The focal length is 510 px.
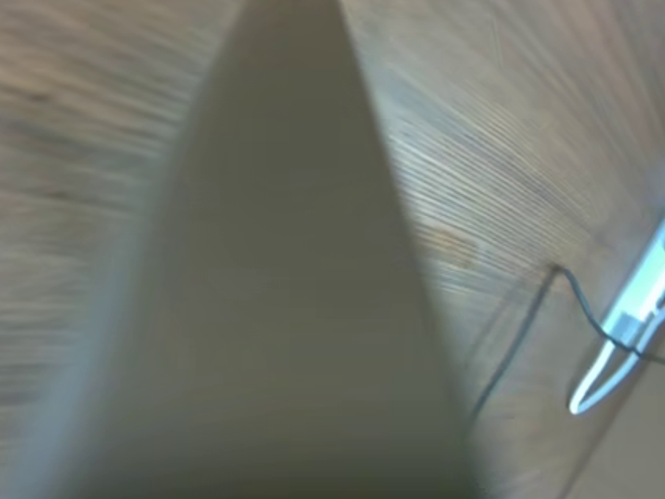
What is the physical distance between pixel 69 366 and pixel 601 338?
0.570 metres

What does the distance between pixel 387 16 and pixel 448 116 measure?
2.41 inches

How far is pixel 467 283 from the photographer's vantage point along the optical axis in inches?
12.04

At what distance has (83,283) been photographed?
0.470 feet

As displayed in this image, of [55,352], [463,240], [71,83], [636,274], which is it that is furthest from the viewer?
[636,274]

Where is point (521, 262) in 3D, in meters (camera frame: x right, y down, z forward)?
(0.124, 0.008, 0.346)

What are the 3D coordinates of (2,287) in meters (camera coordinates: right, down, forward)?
(-0.088, 0.010, 0.128)

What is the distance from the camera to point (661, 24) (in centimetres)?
33.0

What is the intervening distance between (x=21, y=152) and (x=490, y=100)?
0.656 ft

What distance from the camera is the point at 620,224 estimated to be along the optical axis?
1.471 feet

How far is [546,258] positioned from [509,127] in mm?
143

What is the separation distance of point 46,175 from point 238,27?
6.8 cm

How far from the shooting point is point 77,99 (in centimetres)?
12.2

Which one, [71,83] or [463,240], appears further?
[463,240]

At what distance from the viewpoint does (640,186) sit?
44.3 cm

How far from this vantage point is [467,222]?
27.6 cm

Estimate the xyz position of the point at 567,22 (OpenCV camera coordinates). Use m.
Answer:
(0.115, -0.112, 0.259)

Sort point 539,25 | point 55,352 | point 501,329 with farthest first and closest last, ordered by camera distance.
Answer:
1. point 501,329
2. point 539,25
3. point 55,352

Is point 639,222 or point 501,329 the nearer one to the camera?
point 501,329

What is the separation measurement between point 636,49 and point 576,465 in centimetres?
70.9

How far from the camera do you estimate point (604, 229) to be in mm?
427

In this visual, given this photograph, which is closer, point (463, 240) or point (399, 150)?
point (399, 150)

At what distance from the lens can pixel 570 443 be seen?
71.1 cm
